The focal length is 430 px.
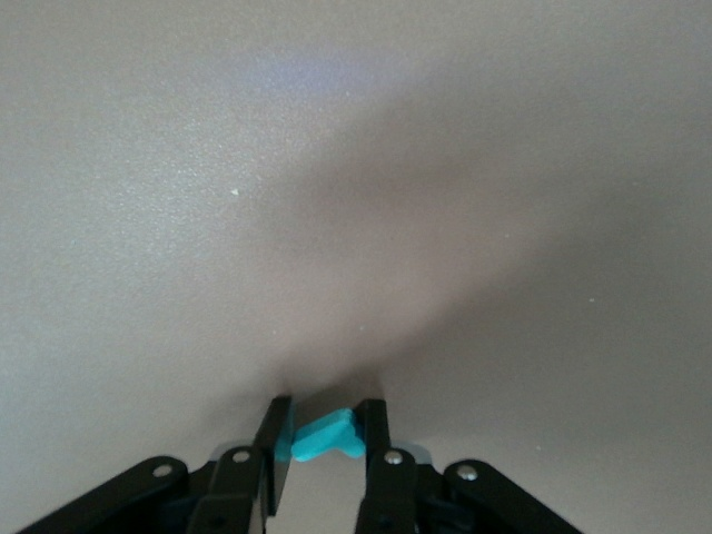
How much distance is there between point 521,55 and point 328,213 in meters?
0.08

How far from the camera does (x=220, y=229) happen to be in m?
0.14

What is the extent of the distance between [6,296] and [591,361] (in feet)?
0.68

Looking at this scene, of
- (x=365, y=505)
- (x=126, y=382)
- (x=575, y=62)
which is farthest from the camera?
(x=126, y=382)

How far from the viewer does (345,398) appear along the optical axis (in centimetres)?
15.6

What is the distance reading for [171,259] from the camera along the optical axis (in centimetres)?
14.6

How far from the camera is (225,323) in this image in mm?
151

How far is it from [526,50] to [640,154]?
0.05 m

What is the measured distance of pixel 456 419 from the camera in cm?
15.7

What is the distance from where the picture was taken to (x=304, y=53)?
0.428ft

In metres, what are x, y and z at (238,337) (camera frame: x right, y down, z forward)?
(-0.042, 0.024, 0.152)

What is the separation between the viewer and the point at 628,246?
141mm

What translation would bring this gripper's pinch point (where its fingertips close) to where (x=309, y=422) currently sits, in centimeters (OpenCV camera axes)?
(-0.7, -0.3, -0.5)

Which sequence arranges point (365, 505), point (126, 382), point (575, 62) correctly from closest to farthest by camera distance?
point (365, 505) → point (575, 62) → point (126, 382)

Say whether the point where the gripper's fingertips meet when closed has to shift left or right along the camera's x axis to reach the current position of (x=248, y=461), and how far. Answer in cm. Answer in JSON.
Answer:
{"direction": "left", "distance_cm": 1.9}

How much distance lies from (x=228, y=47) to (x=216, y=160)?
0.03 metres

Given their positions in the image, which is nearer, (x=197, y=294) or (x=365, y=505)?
(x=365, y=505)

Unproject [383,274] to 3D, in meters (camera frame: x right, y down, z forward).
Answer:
(0.008, 0.002, 0.145)

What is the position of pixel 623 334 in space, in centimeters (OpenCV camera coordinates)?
(9.2, 2.3, 14.8)

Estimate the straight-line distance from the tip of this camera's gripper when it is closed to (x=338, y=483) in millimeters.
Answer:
23

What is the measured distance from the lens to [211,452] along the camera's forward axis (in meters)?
0.16

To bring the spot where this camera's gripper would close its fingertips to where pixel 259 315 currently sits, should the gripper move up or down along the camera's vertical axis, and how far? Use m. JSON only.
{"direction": "up", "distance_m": 0.044}

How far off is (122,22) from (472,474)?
0.16m

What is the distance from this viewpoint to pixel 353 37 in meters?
0.13

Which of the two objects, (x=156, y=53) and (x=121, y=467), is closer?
(x=156, y=53)

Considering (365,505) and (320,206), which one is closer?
(365,505)

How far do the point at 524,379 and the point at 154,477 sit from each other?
12.0 cm
